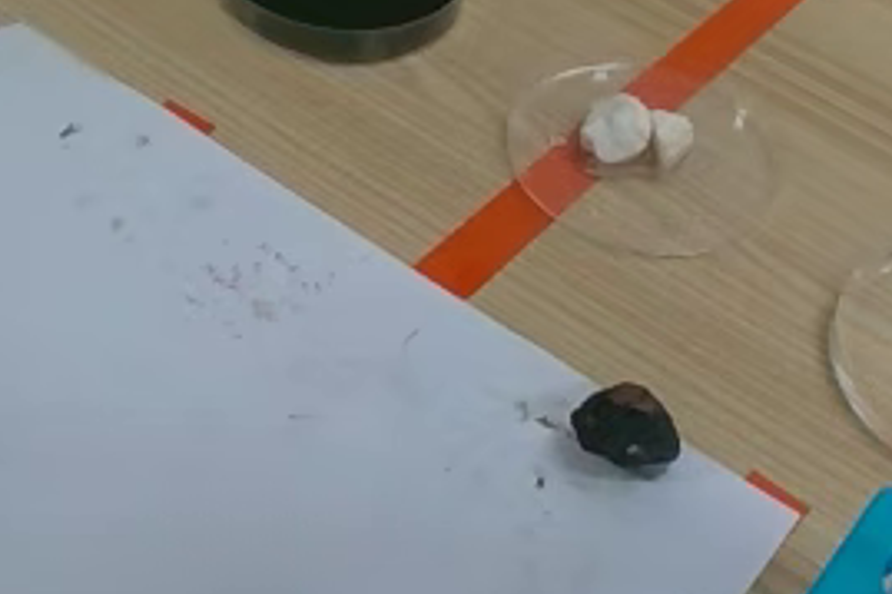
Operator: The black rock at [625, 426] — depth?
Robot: around 33.8 cm
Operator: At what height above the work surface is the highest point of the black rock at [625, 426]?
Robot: around 2.0 cm
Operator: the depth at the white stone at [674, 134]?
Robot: around 41.9 cm
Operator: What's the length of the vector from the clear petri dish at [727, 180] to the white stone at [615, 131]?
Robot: around 4.2 cm
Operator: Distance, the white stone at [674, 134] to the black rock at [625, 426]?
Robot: around 12.5 cm
